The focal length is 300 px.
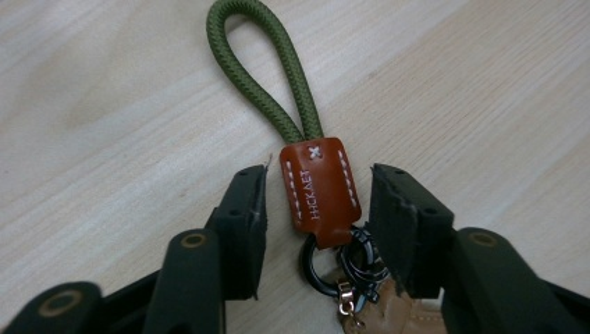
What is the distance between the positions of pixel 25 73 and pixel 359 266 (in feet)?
0.467

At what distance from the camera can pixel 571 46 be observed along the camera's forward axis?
0.141 metres

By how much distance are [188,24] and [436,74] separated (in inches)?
4.19

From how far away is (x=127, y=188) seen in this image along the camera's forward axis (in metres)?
0.110

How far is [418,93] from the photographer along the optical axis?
0.129 meters

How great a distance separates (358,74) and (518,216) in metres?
0.090

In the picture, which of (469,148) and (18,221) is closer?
(18,221)

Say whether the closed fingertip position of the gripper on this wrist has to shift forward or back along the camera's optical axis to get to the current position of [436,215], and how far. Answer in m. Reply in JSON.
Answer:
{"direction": "back", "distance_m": 0.046}

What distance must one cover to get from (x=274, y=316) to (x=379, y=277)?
0.040m

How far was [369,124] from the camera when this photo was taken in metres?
0.124

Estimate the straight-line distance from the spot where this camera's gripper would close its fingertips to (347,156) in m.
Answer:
0.018

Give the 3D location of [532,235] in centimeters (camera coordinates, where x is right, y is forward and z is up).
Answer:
(9.9, 12.5, -2.9)

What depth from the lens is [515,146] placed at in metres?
0.130

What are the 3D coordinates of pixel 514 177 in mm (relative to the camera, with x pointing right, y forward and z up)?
(94, 128, -4)

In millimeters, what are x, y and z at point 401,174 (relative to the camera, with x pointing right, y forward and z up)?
(31, 88, -2)

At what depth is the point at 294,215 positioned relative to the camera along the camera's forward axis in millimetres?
109

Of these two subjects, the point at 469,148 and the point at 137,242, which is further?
the point at 469,148

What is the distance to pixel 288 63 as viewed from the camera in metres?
0.120

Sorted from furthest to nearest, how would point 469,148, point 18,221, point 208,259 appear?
point 469,148, point 18,221, point 208,259

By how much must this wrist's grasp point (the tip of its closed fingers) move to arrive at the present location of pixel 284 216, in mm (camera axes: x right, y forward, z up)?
(-14, 1, -11)

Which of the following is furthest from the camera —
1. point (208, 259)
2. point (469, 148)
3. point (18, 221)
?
point (469, 148)

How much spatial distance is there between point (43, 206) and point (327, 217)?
100 millimetres

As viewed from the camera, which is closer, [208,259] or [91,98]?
[208,259]

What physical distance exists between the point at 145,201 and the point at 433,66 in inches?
5.13

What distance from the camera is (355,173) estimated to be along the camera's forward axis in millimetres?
121

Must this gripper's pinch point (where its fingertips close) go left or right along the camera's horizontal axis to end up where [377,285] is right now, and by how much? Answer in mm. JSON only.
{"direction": "right", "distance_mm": 20}

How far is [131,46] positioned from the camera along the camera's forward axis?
0.384 ft
